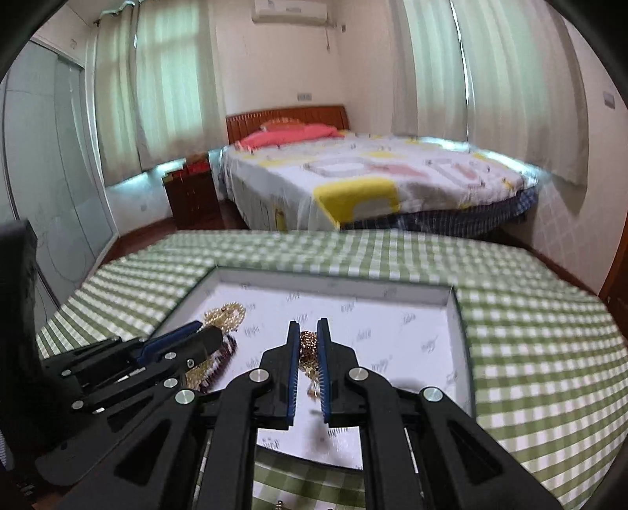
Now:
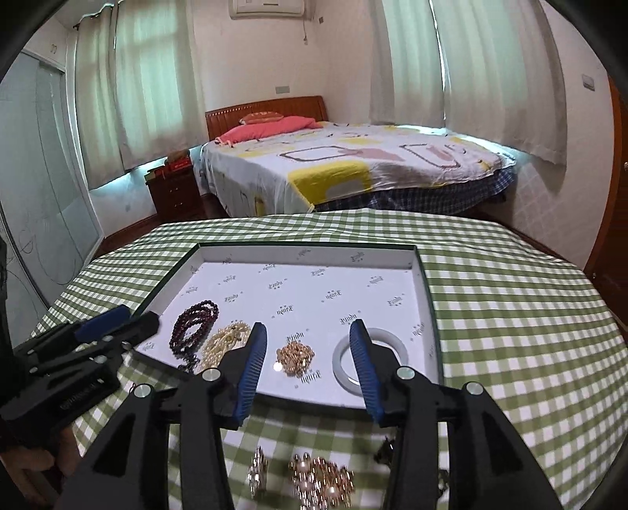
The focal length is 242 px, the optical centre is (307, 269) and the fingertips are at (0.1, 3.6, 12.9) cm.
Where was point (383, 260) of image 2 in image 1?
[416, 297]
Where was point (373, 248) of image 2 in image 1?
[407, 284]
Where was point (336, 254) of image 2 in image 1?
[367, 288]
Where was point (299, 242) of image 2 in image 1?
[327, 273]
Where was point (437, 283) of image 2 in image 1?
[471, 324]
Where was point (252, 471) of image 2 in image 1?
out of view
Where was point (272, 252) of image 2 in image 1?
[297, 281]
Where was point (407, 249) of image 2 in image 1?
[443, 288]
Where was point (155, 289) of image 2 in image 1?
[171, 312]
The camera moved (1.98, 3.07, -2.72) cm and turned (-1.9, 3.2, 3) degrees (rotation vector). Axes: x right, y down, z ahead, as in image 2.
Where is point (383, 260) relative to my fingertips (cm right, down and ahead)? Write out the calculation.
Same point in image 1: (416, 297)
Lens distortion: too large to triangulate
Estimated depth ≈ 30.7 cm
Right of the camera ≈ 10.0 cm
Down from the camera ≈ -1.2 cm
From the fingertips = (right, down, depth) - fingertips = (10.0, -1.2, 30.7) - (0.1, 3.6, 12.9) = (9.9, -4.8, 17.8) cm
Would the fingertips close on that exact spot? no
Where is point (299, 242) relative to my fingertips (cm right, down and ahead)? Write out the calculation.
Same point in image 1: (327, 273)
Lens distortion: small
Without the rotation = (327, 273) rotated by (1.9, -3.2, -3) degrees = (313, 264)
Disparity in y = 264 - 242 = 22 px
Pixels from centre = 264 - 269 = -5 px
Depth = (focal length · move down - pixels from centre · move ahead) / disparity = (242 · 3.07 - (-5) · (-2.72)) / 22 = (742.94 - 13.6) / 22 = 729.34 / 22 = 33.2 cm
Right of the camera = (x - centre x) · depth / focal length = (299 - 307) · 33.2 / 242 = -1.1 cm
Down from the camera = (y - centre y) · depth / focal length = (242 - 269) · 33.2 / 242 = -3.7 cm
From the fingertips = (right, down, depth) - fingertips = (-1.1, -3.7, 33.2) - (0.1, 3.6, 12.9) = (-1.2, -7.3, 20.3) cm
Would the fingertips close on that exact spot? no
